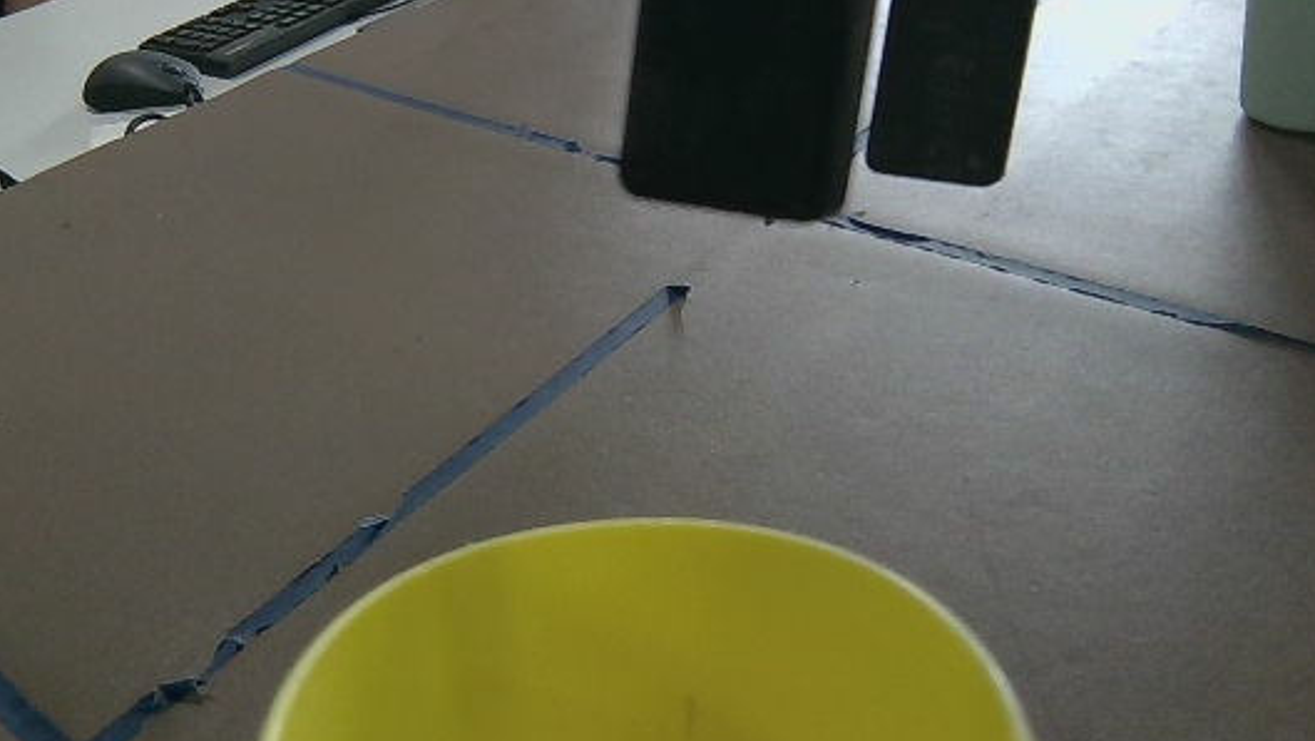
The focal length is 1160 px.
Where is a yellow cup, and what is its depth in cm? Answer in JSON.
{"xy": [610, 712], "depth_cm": 13.3}
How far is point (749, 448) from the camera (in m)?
0.424
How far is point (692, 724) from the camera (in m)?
0.132
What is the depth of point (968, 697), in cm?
11.3
